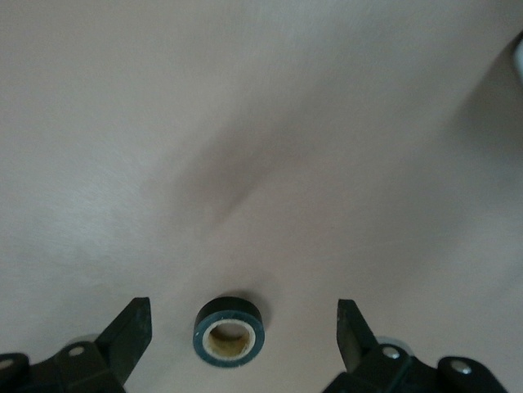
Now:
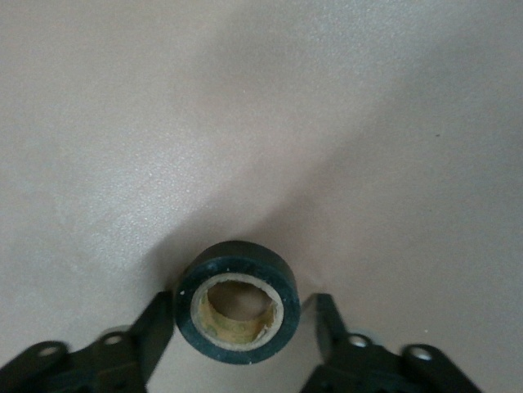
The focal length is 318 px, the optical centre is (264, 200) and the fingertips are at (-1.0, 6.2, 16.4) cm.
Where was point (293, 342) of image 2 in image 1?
[262, 352]
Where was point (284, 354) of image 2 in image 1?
[258, 358]
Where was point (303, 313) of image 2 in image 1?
[266, 335]
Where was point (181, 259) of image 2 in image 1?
[188, 312]
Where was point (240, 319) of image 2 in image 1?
[229, 340]
